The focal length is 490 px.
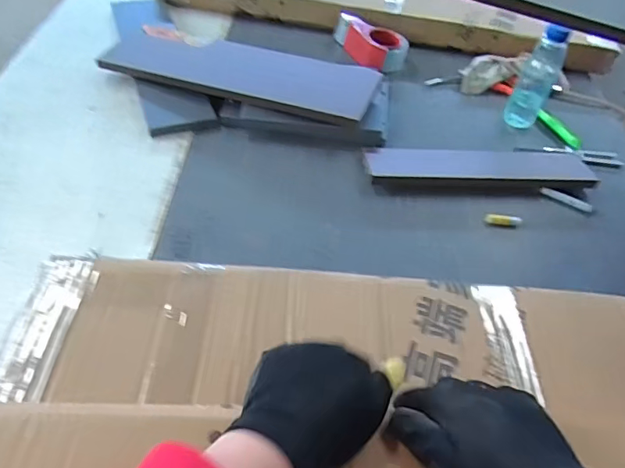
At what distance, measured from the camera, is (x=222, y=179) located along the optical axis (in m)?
0.800

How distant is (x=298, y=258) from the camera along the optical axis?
2.379 ft

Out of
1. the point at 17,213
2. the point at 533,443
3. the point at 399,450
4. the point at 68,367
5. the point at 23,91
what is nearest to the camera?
the point at 533,443

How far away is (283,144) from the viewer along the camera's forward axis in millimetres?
855

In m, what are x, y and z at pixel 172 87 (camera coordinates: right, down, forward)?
(-0.267, -0.279, 0.931)

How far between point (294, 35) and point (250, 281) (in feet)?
2.721

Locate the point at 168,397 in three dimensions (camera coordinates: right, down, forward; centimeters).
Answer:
(-12.4, 14.1, 42.1)

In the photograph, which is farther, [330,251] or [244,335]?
[330,251]

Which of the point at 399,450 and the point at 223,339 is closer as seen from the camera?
the point at 399,450

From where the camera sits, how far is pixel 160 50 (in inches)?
38.64

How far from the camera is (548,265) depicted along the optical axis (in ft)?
2.391

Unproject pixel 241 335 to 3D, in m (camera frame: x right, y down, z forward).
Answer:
(-0.069, 0.097, 0.468)

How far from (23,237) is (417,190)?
0.600m

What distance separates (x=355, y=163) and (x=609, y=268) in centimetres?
42.5

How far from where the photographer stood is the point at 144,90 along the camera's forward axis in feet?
3.039

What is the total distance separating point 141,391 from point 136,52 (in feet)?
2.562

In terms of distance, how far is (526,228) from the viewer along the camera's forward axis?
2.520ft

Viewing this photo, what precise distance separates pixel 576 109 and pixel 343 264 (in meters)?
0.679

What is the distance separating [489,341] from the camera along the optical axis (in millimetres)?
483

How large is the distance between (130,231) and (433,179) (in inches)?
19.54

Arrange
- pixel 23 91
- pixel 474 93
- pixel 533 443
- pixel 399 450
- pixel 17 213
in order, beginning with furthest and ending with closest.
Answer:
pixel 474 93, pixel 23 91, pixel 17 213, pixel 399 450, pixel 533 443

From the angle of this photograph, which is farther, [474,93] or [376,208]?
[474,93]

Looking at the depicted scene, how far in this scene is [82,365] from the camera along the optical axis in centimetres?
43.7
